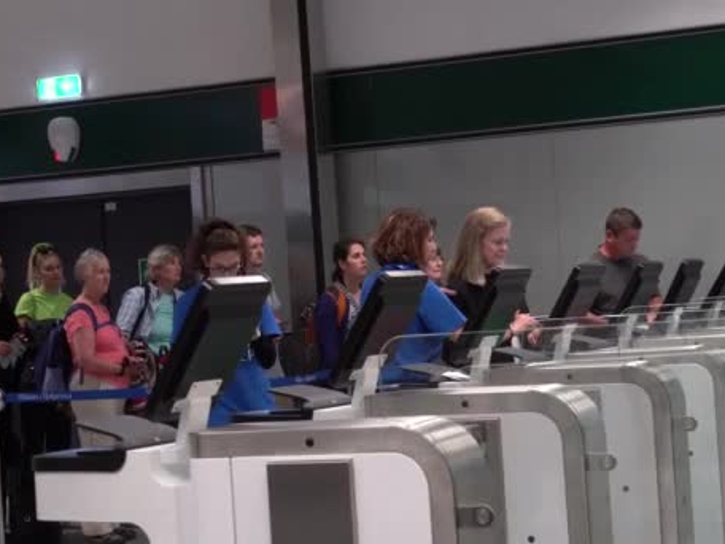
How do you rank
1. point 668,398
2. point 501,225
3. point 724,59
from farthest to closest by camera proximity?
point 724,59 > point 501,225 > point 668,398

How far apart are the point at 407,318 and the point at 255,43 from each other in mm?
6942

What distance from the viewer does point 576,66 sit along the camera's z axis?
945 cm

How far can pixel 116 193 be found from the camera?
1082 cm

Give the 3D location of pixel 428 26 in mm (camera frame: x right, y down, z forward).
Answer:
(431, -1604, 9822)

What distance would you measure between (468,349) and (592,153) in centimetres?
588

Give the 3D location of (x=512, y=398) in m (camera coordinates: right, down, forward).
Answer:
(0.32, 0.27, 3.18)

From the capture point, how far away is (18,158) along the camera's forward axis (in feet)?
36.2

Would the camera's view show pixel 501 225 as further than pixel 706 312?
Yes

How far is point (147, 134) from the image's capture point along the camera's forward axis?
10.6m

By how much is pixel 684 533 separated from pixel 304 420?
1268 millimetres

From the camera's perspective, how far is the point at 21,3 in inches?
432

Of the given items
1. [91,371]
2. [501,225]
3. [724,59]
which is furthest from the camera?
[724,59]

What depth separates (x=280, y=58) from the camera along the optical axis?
9918 millimetres

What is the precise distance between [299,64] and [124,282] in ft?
7.34

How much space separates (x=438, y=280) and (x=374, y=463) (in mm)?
3778

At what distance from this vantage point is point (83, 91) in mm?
10748

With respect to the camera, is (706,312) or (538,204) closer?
(706,312)

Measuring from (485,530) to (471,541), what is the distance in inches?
1.3

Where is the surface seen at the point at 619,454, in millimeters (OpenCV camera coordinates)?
(611, 433, 3570)

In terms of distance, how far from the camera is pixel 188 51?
10.4m

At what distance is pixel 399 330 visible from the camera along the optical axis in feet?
11.6

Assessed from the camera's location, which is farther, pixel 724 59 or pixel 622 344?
pixel 724 59
